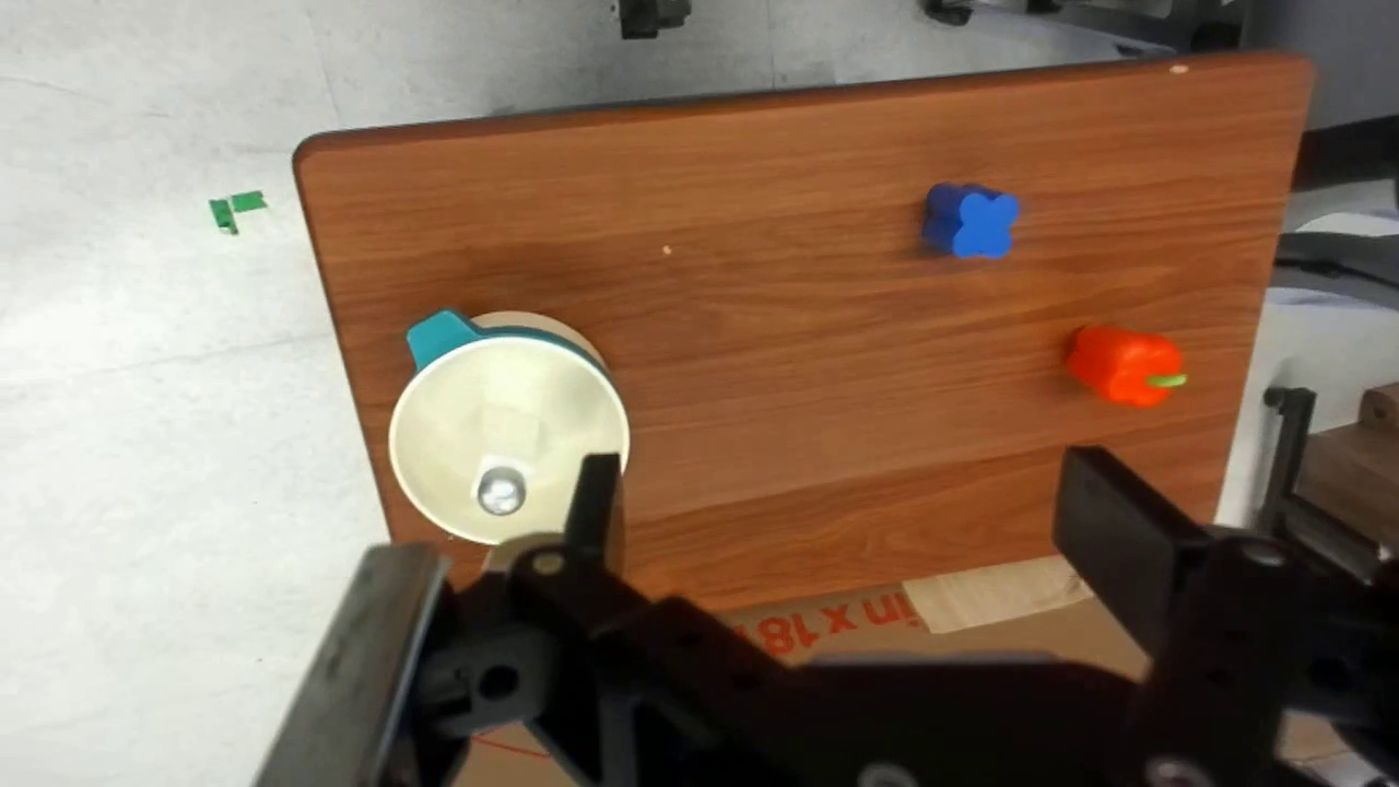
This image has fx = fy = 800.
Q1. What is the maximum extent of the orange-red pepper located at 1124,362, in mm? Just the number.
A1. 71

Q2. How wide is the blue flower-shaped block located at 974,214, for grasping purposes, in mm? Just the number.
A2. 48

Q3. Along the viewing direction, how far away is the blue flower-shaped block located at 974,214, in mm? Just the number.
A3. 447

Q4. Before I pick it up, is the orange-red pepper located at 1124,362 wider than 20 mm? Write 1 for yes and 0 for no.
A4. 1

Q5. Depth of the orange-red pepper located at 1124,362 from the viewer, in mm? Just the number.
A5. 487

